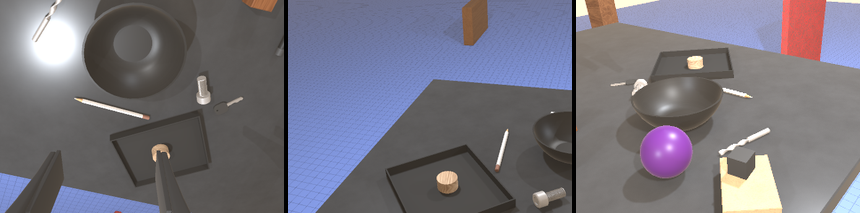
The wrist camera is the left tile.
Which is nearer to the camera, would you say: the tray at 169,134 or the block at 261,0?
The block
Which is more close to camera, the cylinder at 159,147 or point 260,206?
The cylinder at 159,147
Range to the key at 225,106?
About 0.498 metres
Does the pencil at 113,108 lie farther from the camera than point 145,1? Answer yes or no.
Yes
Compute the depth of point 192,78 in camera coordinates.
About 0.456 metres
